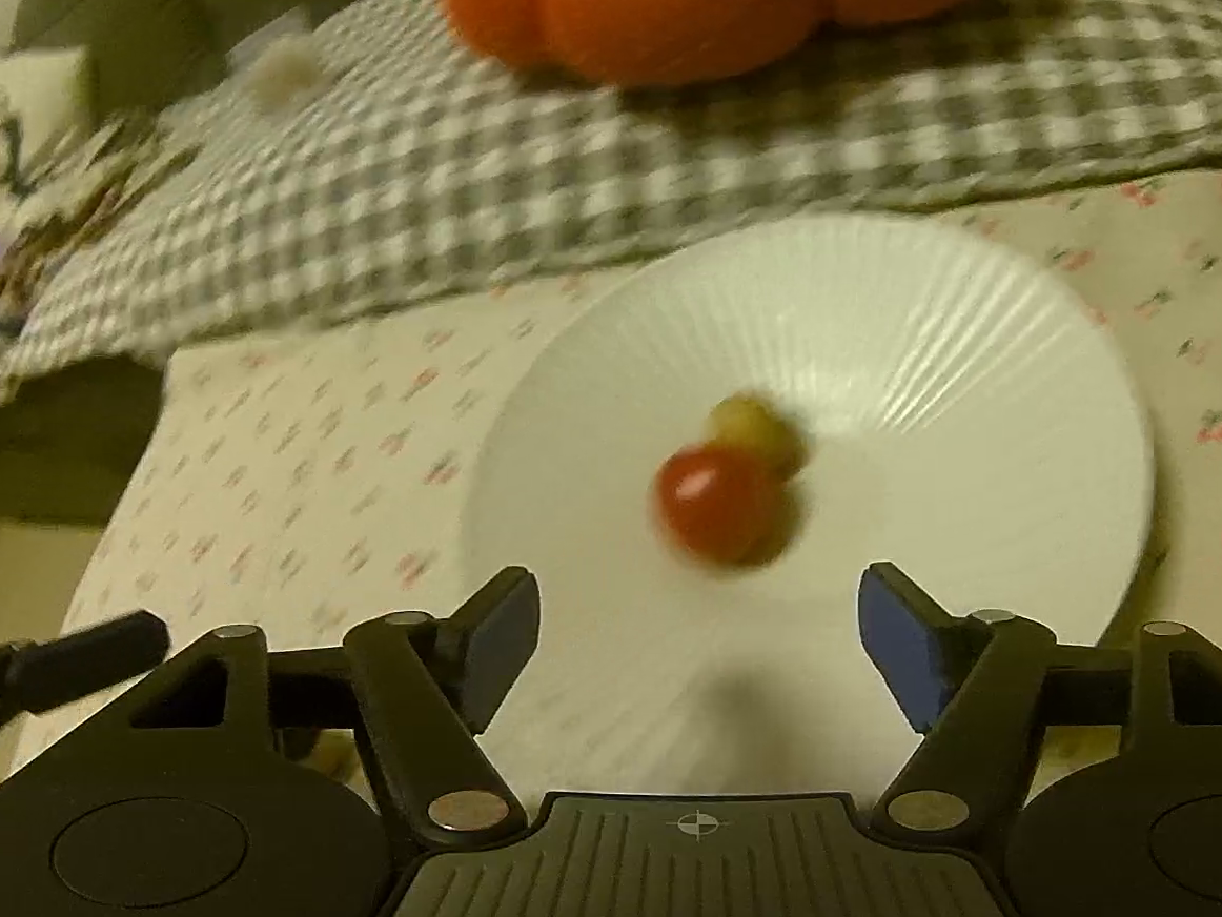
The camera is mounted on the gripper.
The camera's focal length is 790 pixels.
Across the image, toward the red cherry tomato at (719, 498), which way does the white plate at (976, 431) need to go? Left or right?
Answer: left
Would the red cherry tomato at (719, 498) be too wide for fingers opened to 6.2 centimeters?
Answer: no
